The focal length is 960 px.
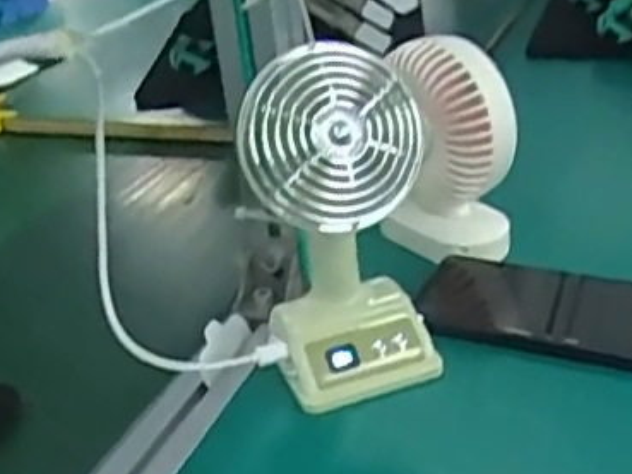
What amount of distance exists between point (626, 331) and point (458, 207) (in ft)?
0.78

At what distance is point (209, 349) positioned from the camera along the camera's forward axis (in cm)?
55.9

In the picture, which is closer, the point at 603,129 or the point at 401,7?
the point at 603,129

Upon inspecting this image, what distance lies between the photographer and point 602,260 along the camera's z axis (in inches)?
45.14

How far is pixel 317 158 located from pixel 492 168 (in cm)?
17.6

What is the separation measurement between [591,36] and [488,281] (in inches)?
20.79

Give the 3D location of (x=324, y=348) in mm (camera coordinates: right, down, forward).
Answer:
(5, 60, 520)

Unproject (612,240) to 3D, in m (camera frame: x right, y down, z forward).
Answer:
(0.345, 0.004, 1.106)

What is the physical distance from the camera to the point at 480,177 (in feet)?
2.01

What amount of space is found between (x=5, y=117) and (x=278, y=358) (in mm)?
600

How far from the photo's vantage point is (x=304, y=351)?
20.38 inches

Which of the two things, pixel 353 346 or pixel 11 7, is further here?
pixel 11 7

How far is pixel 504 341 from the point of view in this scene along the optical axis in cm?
54.9

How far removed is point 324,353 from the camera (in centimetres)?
52.0

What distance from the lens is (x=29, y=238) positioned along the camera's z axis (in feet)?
3.41

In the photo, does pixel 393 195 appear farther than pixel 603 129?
No

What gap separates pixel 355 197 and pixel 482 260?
0.574 feet

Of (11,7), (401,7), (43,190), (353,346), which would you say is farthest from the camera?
(11,7)

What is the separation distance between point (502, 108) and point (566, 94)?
501 mm

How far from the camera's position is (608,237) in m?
1.10

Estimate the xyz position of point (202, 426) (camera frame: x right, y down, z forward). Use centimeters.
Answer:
(-6.6, 11.1, 56.3)

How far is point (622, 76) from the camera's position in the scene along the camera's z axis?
1033mm

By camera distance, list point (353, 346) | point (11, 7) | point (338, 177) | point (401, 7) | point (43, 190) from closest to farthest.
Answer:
point (338, 177)
point (353, 346)
point (43, 190)
point (401, 7)
point (11, 7)
